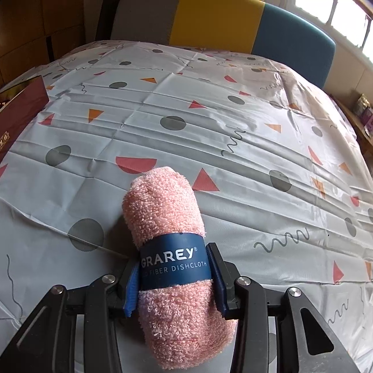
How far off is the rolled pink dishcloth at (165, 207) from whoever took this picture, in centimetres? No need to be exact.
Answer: I'd say 10 centimetres.
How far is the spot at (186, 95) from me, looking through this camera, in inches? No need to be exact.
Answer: The camera is 10 inches from the spot at (186, 95).
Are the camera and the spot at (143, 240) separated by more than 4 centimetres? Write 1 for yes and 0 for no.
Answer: 1
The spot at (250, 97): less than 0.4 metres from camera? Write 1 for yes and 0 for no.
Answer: 1
